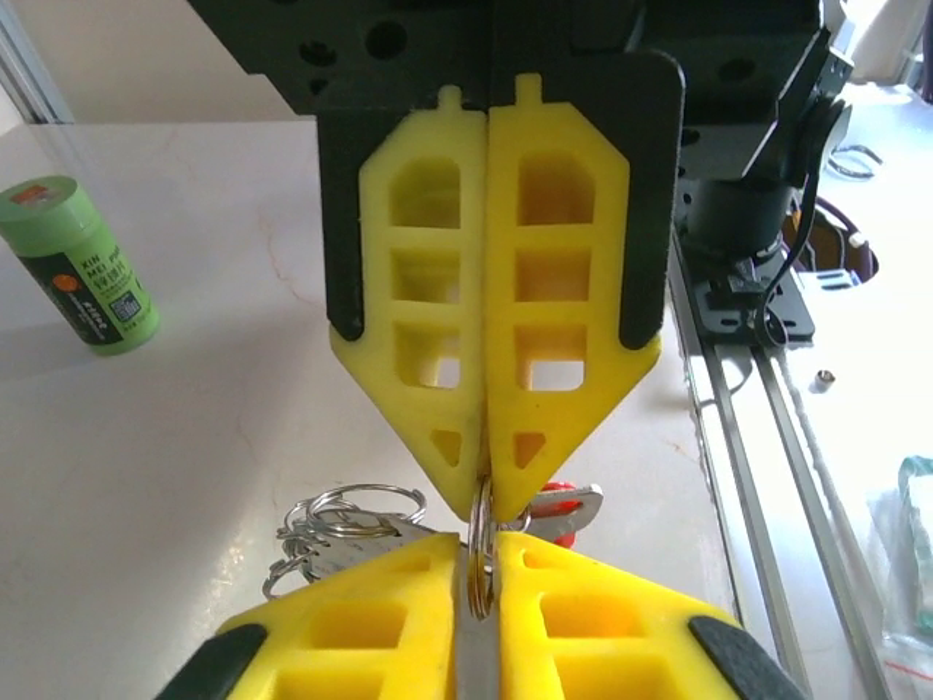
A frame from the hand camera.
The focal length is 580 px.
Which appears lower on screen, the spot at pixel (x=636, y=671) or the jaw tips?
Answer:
The spot at pixel (x=636, y=671).
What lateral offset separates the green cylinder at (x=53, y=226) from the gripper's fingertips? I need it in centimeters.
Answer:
23.5 centimeters to the left.
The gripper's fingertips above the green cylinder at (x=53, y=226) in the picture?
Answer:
No.
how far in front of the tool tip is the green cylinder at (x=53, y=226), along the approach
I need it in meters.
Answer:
0.245 meters.
